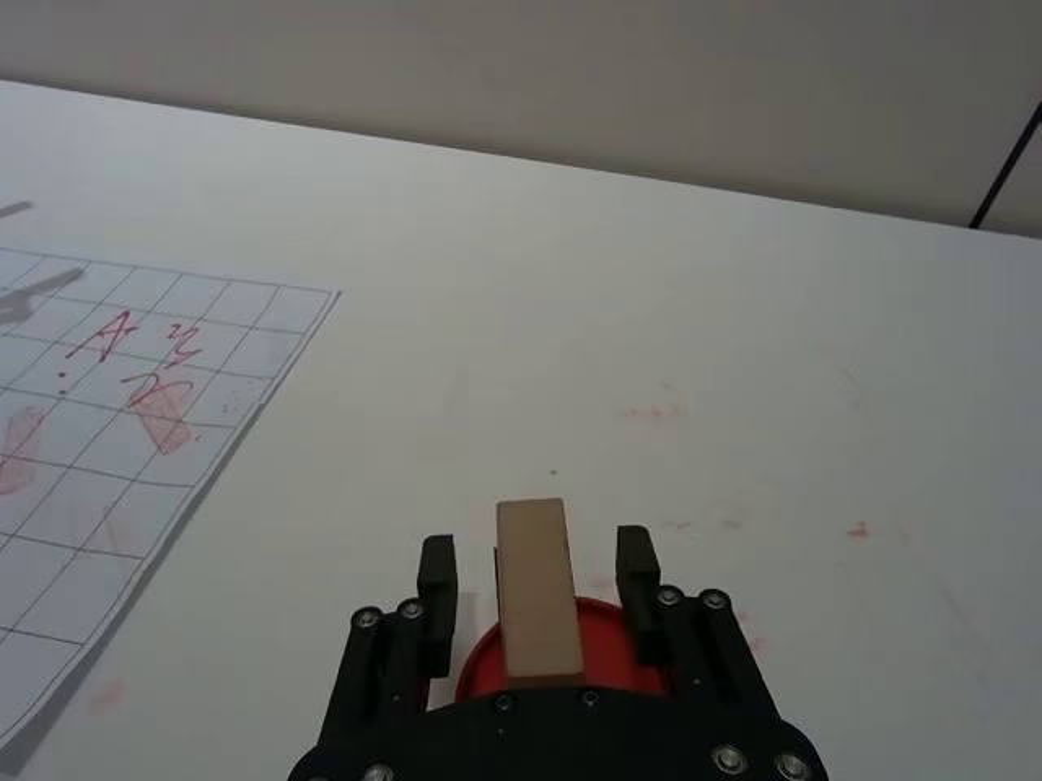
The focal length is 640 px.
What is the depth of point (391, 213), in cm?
34.3
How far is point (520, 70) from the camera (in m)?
0.359
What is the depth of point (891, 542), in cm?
21.3
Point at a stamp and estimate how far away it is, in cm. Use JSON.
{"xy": [538, 588], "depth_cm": 15.1}
